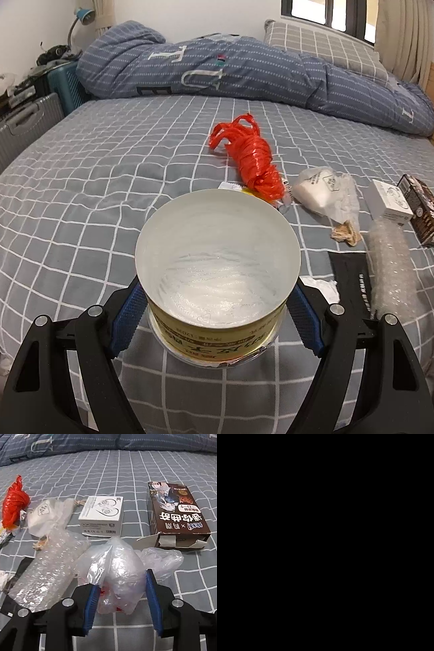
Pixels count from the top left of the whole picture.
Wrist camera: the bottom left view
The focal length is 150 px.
Need to know the nearer one: the bubble wrap roll at (46, 573) or the brown carton at (177, 517). The bubble wrap roll
I'm wondering how far the bubble wrap roll at (46, 573) is from the white box at (102, 517). Give it in mm. Around 126 mm
Let me know whether the white box at (102, 517) exceeds 30 mm in width. Yep
Quick one: depth of the white box at (102, 517) (mm)? Around 249 mm
